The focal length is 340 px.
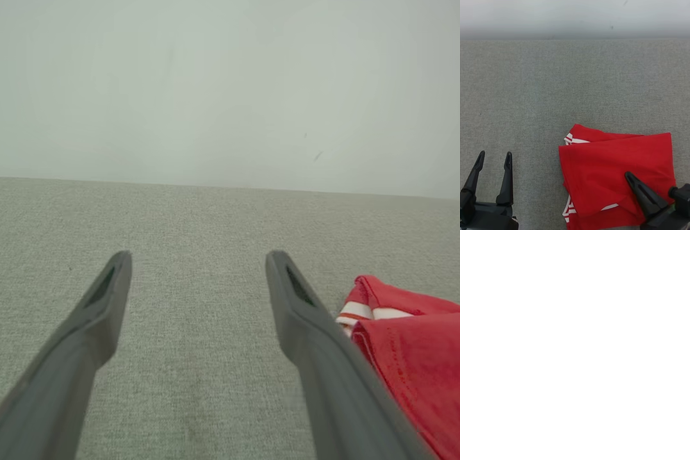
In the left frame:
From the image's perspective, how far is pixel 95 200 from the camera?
1.092 feet

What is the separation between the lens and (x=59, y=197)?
0.329 metres

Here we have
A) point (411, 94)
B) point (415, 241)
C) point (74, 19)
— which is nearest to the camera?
point (415, 241)

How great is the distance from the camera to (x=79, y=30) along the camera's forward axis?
0.429 metres

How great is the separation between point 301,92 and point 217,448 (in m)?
0.498

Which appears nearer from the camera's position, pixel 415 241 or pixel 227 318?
pixel 227 318

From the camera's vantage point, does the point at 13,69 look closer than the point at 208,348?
No

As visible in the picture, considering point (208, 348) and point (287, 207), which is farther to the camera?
point (287, 207)

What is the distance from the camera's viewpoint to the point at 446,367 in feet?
0.598

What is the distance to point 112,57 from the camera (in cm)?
45.4

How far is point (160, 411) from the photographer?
16.5 cm

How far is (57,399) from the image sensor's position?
0.059 meters

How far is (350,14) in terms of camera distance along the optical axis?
486 millimetres

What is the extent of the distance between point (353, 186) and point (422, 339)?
48.1cm

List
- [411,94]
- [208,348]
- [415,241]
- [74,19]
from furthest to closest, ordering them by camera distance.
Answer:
[411,94]
[74,19]
[415,241]
[208,348]

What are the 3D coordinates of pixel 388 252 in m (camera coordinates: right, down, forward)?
(0.141, 0.020, 0.321)

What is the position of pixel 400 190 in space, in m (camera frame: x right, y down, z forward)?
(0.308, -0.072, 0.654)

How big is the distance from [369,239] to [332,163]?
0.293m

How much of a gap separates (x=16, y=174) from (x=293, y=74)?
458 millimetres

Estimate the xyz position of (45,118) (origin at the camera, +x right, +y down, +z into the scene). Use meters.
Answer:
(-0.274, -0.167, 0.475)

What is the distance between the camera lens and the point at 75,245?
0.858 feet

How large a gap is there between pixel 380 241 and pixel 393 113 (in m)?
0.330

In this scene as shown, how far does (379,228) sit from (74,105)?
0.435 meters
